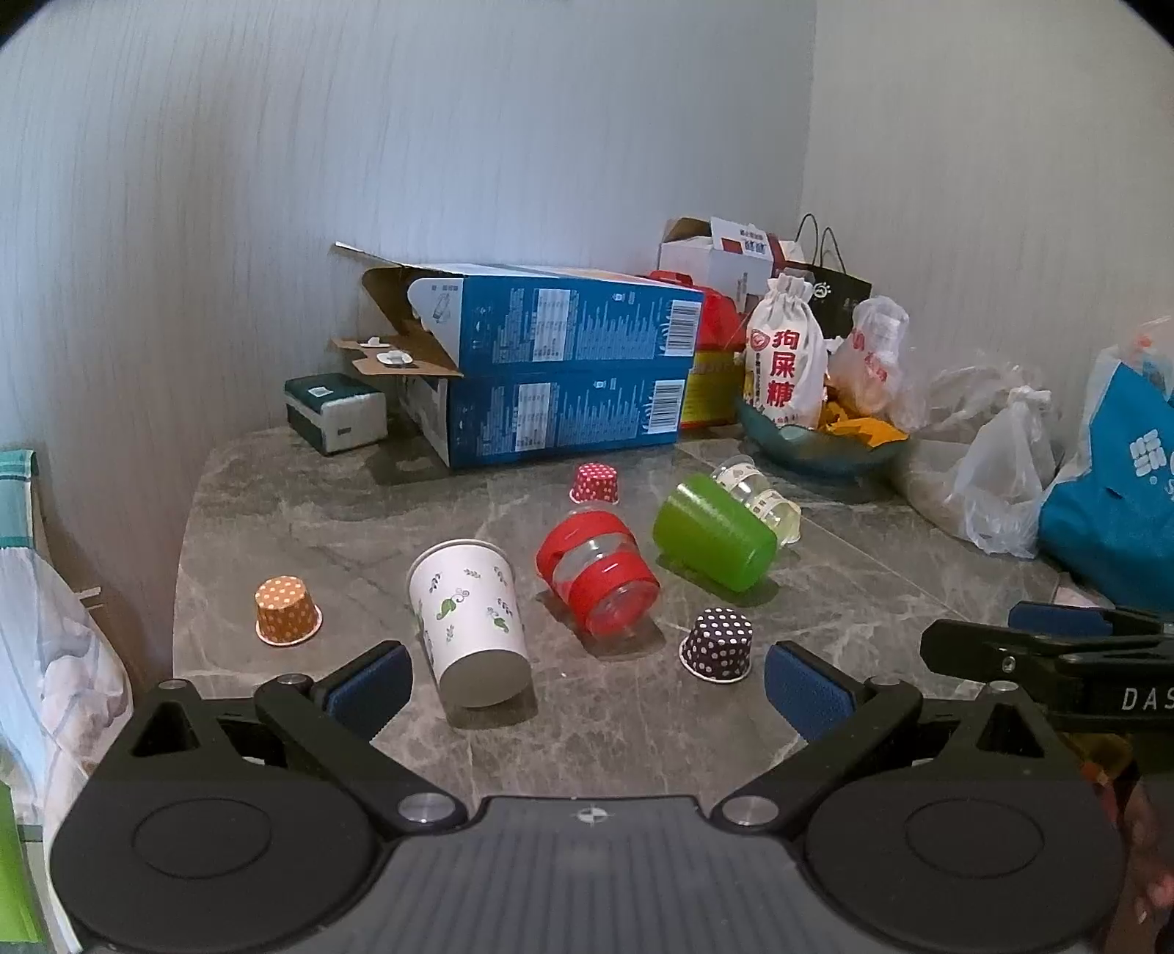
[request] If the green plastic cup at (712, 540) marks the destination, how far should the white leaf-print paper cup at (470, 621) travel left/right, up/down and forward/back as the camera sees it? Report lengths in centimetres. Count right and up and forward as positive.
[reply] [15.7, 3.8, 12.6]
[request] The cloth bag at (786, 360) doesn't move. Which way, right or left, does the white leaf-print paper cup at (470, 621) need to travel in the image to reach it?
[reply] right
[request] Which 3D move takes the green plastic cup at (712, 540) to the tissue pack at (338, 412), stated as camera left/right, up/down and forward/back distances? Report lengths in centimetres. Count right and up and forward as positive.
[reply] [-37.6, 13.8, 15.8]
[request] If the robot picked up the cloth bag at (786, 360) and set it down at the green plastic cup at (712, 540), would the object move farther from the camera or closer to the camera?
[reply] closer
[request] Assess: is the white leaf-print paper cup at (470, 621) too wide for a finger spread of 9cm?
[reply] No.
